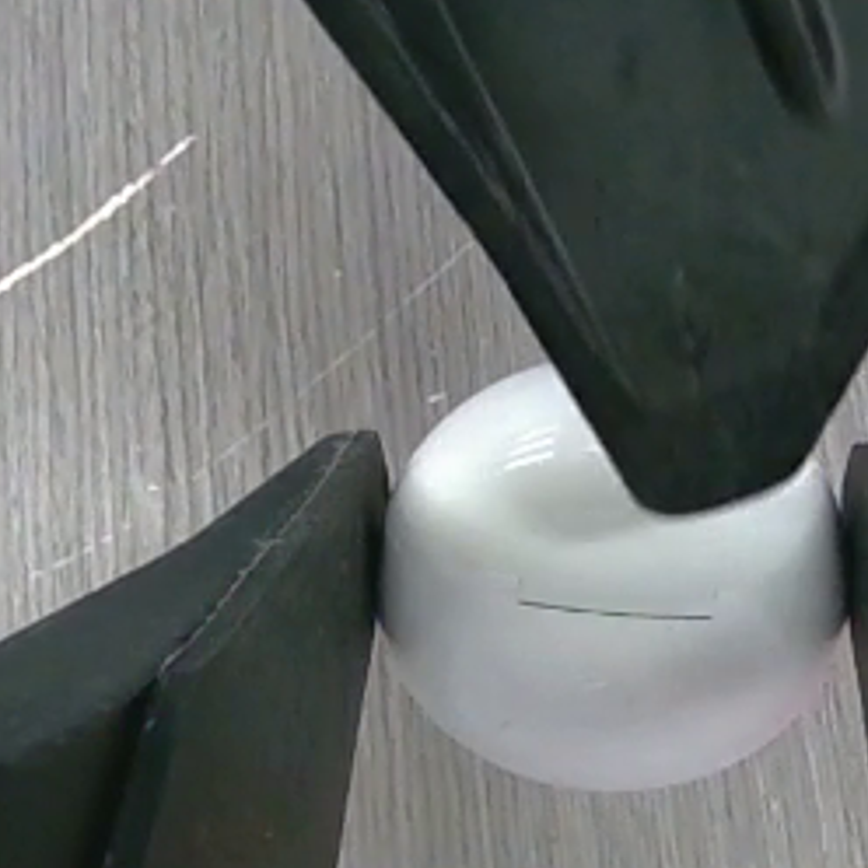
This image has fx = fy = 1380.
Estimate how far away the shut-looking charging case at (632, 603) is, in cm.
13.8
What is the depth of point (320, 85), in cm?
29.6
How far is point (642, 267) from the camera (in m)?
0.093
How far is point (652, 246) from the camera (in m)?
0.092
